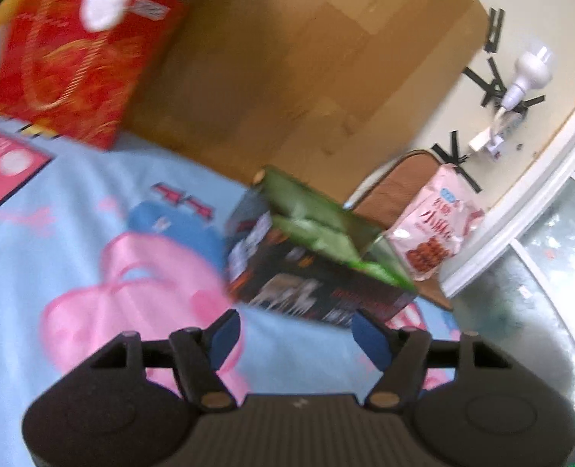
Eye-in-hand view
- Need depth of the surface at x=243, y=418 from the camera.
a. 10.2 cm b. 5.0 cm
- b
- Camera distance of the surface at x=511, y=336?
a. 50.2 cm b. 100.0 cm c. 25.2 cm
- a
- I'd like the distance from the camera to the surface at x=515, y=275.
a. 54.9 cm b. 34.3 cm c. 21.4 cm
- a
